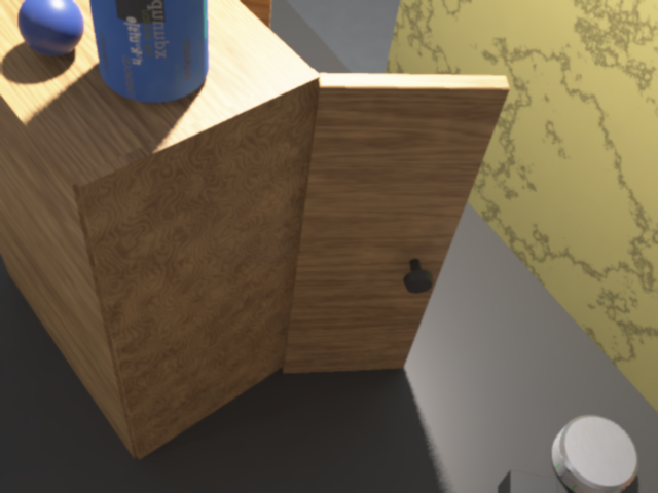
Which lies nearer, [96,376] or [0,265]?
[96,376]

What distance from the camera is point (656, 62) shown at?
3.550ft

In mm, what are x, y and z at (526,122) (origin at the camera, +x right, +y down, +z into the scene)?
(331, -207, 1350)

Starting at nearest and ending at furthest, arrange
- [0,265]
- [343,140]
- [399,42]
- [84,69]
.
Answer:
[84,69] → [343,140] → [0,265] → [399,42]

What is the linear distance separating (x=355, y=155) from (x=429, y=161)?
61mm

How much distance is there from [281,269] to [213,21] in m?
0.242

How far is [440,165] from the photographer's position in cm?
64.5

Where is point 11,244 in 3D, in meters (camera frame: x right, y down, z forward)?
(-0.320, -0.002, 0.815)

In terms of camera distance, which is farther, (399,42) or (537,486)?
(399,42)

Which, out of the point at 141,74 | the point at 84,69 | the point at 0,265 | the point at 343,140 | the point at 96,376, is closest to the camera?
the point at 141,74

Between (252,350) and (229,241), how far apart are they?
0.212m

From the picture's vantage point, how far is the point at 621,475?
2.762 ft

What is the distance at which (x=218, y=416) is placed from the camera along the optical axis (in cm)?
87.1

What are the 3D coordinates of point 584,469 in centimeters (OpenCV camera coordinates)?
(26.6, 23.3, 84.1)

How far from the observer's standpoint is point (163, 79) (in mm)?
515

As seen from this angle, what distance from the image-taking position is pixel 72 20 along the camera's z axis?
0.529m

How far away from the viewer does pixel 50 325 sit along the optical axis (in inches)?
33.99

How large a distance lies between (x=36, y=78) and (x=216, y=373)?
370mm

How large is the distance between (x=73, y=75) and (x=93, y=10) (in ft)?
0.218

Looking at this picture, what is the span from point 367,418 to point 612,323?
2.126 feet

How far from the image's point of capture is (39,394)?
0.863 metres

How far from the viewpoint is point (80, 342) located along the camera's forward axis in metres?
0.753

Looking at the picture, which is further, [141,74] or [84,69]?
[84,69]
